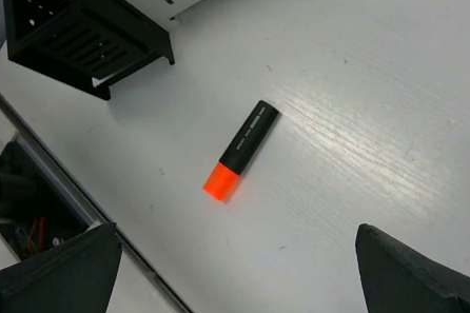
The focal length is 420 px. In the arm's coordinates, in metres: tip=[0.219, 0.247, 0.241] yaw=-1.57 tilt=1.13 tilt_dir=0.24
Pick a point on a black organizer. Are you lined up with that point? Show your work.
Black organizer: at (76, 25)
Where the gripper would land if lowered vertically: (369, 252)
Gap right in the picture: about -0.232 m
Gap up in the picture: about 0.207 m
Picture right, in the arm's axes = (cos(yaw), sin(yaw)) = (cos(-1.57), sin(-1.57)) = (0.001, -1.000)
Picture up, in the arm's axes = (-sin(yaw), cos(yaw)) = (1.000, 0.001)
Move = gap right * picture right + gap up * picture up = -0.232 * (0.001, -1.000) + 0.207 * (1.000, 0.001) = (0.207, 0.232) m
Target = tip + move = (0.219, 0.247) + (0.207, 0.232) = (0.426, 0.479) m
Distance to move = sqrt(0.207^2 + 0.232^2) = 0.311 m
Lined up (within 0.02 m)? 0.311 >= 0.02, so no
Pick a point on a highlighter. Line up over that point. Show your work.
Highlighter: at (243, 149)
Where the gripper would land if lowered vertically: (369, 252)
Gap right in the picture: about -0.109 m
Gap up in the picture: about 0.098 m
Picture right, in the arm's axes = (cos(yaw), sin(yaw)) = (cos(-1.57), sin(-1.57)) = (0.001, -1.000)
Picture up, in the arm's axes = (-sin(yaw), cos(yaw)) = (1.000, 0.001)
Move = gap right * picture right + gap up * picture up = -0.109 * (0.001, -1.000) + 0.098 * (1.000, 0.001) = (0.098, 0.109) m
Target = tip + move = (0.219, 0.247) + (0.098, 0.109) = (0.317, 0.356) m
Distance to move = sqrt(0.098^2 + 0.109^2) = 0.147 m
Lined up before moving (within 0.02 m)? 0.147 >= 0.02, so no
